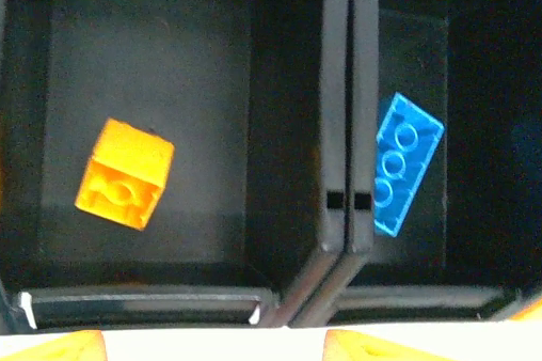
Q: If the blue lego located at (410, 134) and the yellow lego located at (127, 171) exchange spots in this image, where does the blue lego located at (410, 134) sit relative to the yellow lego located at (127, 171), left or right?
A: left
Q: After a quarter turn to the left, which edge would the yellow lego located at (127, 171) be closer to, the top or bottom?
A: bottom
Q: Which way should a virtual pan shift the view, left or right, so that the blue lego located at (410, 134) drifts toward the edge?
A: left
